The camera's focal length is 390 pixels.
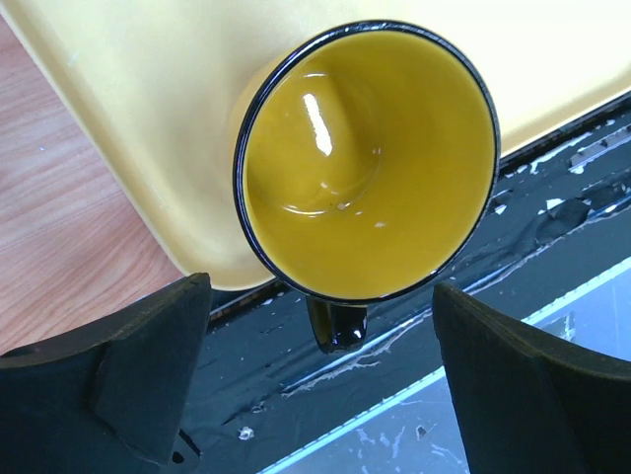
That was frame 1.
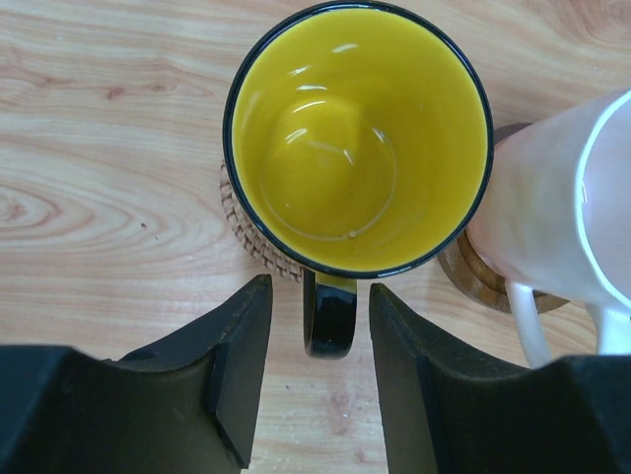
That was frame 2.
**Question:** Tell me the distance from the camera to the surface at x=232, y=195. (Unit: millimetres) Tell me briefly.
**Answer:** Roughly 201 mm from the viewpoint.

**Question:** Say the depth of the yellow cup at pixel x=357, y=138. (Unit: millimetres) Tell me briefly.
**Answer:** 186 mm or so.

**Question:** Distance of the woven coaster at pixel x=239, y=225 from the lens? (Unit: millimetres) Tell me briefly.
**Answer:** About 205 mm from the camera.

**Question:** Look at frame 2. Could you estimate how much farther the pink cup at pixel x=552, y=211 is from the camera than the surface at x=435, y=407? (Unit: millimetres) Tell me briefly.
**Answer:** I'd say 77 mm.

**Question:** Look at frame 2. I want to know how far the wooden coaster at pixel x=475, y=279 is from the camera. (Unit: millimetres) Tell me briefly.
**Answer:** 216 mm, roughly.

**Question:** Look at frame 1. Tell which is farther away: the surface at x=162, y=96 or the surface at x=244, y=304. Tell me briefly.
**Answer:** Probably the surface at x=244, y=304.

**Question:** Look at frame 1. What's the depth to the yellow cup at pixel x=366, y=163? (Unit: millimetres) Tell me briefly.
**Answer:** Estimated at 190 mm.

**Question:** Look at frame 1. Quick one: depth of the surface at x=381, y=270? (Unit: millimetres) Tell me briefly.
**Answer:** 151 mm.

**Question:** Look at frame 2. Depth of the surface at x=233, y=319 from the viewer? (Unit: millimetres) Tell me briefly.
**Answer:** 100 mm.

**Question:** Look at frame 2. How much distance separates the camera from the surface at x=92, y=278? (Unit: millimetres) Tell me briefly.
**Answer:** The depth is 199 mm.

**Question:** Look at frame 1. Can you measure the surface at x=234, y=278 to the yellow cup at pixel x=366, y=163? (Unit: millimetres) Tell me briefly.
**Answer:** It comes to 90 mm.

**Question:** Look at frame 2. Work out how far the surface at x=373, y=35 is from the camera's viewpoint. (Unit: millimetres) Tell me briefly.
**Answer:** About 131 mm.

